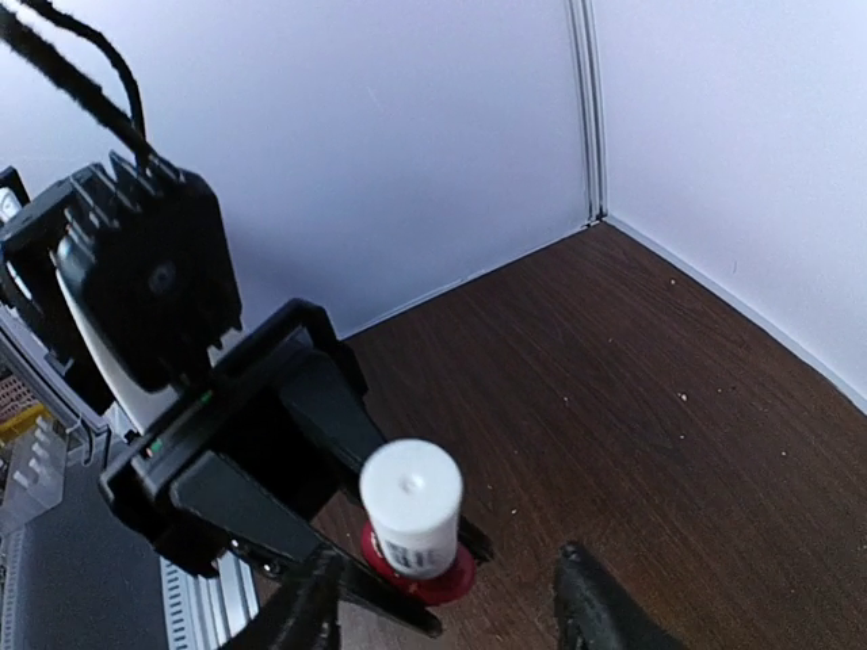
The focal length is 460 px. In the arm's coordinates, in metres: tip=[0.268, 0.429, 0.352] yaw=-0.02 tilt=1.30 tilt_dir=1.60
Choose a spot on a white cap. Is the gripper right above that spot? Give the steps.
White cap: at (411, 480)
Going straight down, the gripper lands at: (447, 567)
Gap right in the image ≈ 0.003 m
Gap up in the image ≈ -0.001 m
Image right, in the arm's axes = (cos(yaw), sin(yaw)) = (cos(-0.02), sin(-0.02)) = (1.000, -0.020)
Image up, in the arm's axes = (-sin(yaw), cos(yaw)) = (0.020, 1.000)
Move = gap right × image right + gap up × image up = 0.003 × (1.000, -0.020) + (-0.001) × (0.020, 1.000) = (0.003, -0.001) m
Target = tip + move = (0.268, 0.429) + (0.003, -0.001) = (0.271, 0.428) m
Distance to move = √(0.003² + (-0.001)²) = 0.003 m
Lined up (within 0.02 m)? 0.003 < 0.02, so yes
